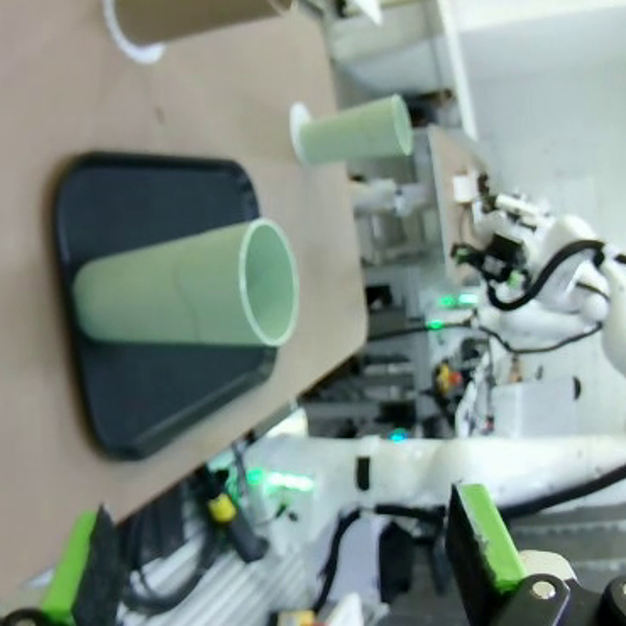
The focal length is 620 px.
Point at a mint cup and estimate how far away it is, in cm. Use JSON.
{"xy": [219, 286], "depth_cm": 39.1}
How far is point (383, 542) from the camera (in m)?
2.488
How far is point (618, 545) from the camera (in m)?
3.946
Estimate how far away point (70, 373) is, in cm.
46.8
